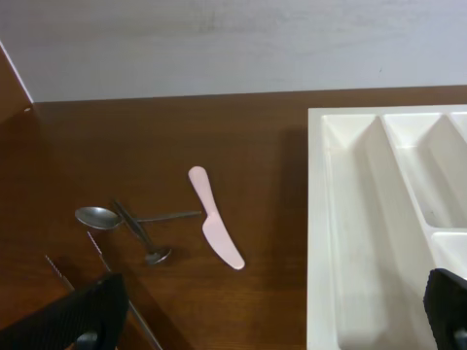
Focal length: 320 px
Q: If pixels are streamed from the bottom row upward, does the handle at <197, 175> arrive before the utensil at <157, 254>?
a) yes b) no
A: b)
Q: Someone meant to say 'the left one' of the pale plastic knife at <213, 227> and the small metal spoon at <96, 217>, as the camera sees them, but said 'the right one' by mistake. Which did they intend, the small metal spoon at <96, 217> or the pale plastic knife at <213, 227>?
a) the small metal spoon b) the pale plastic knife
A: a)
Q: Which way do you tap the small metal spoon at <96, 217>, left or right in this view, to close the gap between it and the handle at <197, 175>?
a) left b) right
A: b)
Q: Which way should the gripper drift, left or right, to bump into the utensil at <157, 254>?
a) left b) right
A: a)
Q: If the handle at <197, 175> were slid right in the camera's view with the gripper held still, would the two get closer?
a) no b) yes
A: b)
